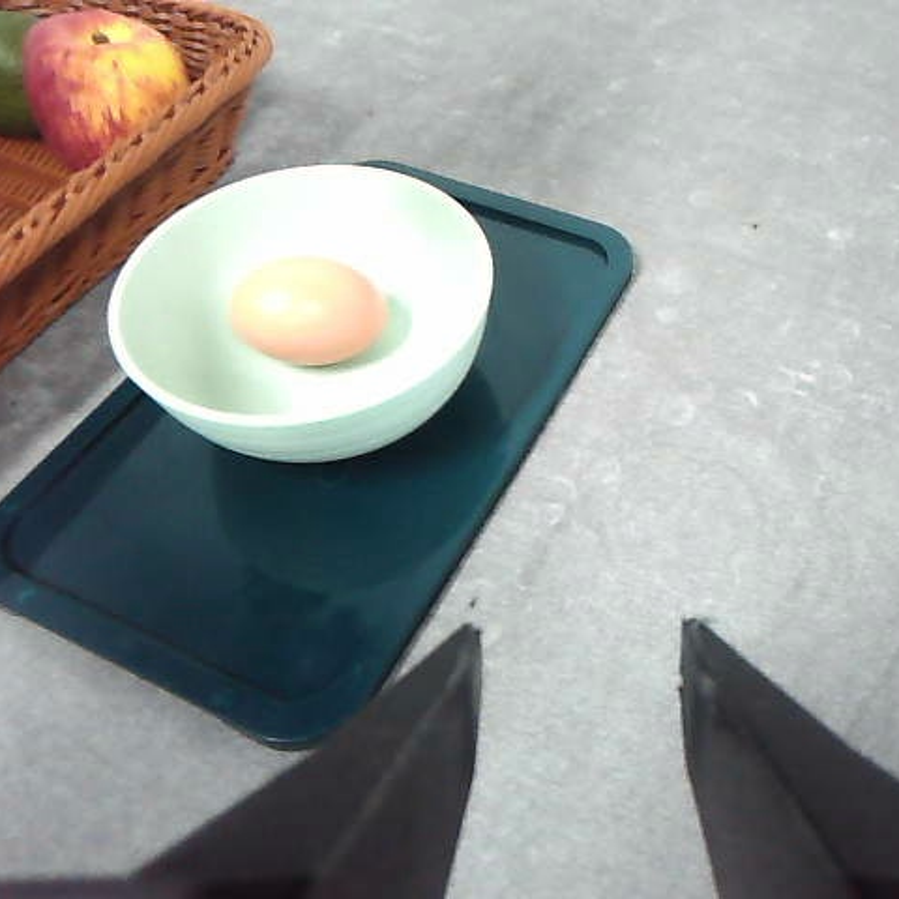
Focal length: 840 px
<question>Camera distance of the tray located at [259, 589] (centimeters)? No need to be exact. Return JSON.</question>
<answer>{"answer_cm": 30}</answer>
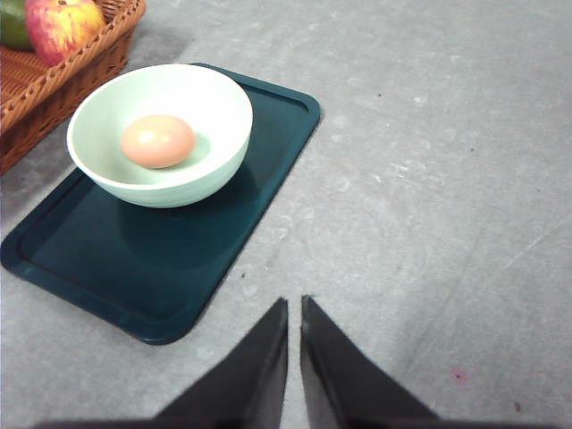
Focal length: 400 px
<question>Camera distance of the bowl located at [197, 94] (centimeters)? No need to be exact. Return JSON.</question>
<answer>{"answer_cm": 34}</answer>
